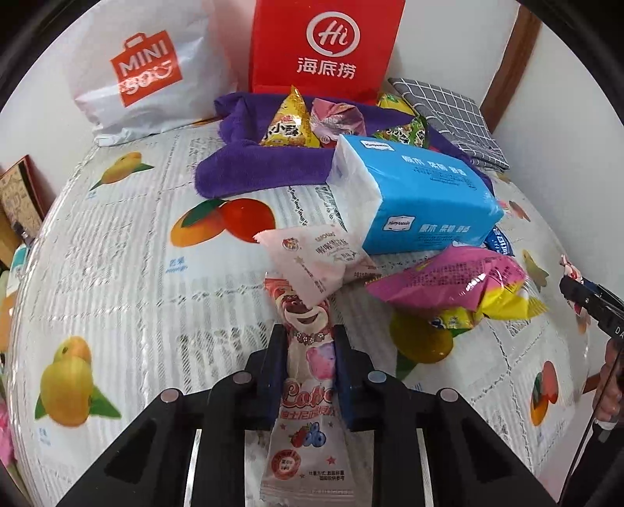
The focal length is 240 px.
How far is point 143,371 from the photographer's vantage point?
104mm

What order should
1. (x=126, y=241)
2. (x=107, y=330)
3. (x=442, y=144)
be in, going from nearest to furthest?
(x=107, y=330) < (x=126, y=241) < (x=442, y=144)

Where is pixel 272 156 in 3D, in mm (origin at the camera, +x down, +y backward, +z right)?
(-95, -183, -30)

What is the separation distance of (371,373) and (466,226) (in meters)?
0.168

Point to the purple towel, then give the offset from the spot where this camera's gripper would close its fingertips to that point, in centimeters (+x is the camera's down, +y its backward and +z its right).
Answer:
(249,164), offset (-12.2, -4.9, -4.8)

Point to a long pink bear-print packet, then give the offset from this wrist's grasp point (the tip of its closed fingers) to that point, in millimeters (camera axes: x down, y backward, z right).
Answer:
[307,374], offset (9, 36, 0)

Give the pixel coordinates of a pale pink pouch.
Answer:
(318, 257)

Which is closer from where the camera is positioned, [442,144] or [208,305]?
[208,305]

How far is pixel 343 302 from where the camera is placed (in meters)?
0.151

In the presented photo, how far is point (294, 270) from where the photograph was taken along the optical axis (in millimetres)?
112

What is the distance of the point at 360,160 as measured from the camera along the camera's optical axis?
0.152 meters

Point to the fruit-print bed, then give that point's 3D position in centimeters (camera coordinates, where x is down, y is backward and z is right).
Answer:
[128,250], at (-1.6, -14.6, -13.7)

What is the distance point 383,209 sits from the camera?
0.141m

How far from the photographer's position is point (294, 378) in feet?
0.308

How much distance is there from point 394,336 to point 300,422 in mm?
84

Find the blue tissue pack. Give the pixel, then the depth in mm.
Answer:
[421, 199], 141 mm

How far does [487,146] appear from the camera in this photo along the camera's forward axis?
421 millimetres

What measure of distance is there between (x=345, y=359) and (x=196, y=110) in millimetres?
364

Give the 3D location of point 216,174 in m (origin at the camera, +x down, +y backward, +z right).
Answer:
(-0.078, -0.174, -0.074)

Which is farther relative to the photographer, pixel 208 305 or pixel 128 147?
pixel 128 147

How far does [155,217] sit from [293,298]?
0.464ft

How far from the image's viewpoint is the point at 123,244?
0.486 feet
